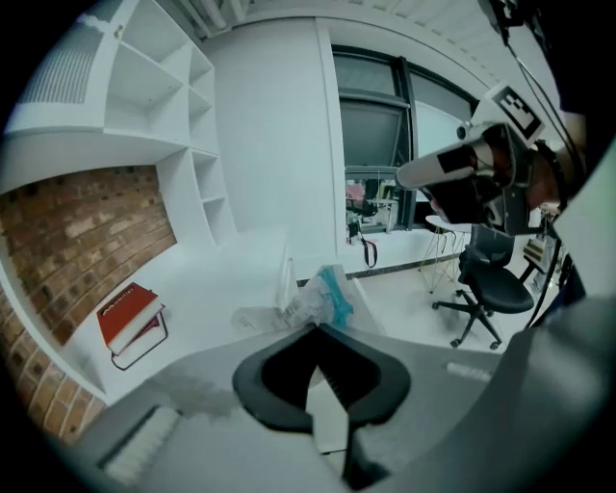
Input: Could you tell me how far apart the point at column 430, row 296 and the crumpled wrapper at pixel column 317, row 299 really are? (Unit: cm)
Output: I'd say 160.0 cm.
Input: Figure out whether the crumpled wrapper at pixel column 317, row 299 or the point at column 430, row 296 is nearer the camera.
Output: The crumpled wrapper at pixel column 317, row 299, it seems.
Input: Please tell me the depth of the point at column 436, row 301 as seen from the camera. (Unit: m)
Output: It's about 1.022 m away.
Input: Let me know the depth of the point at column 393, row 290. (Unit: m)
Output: It's roughly 1.325 m from the lens.
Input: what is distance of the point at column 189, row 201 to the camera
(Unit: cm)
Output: 53.4 cm or so.
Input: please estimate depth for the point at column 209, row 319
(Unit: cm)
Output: About 28.6 cm from the camera.
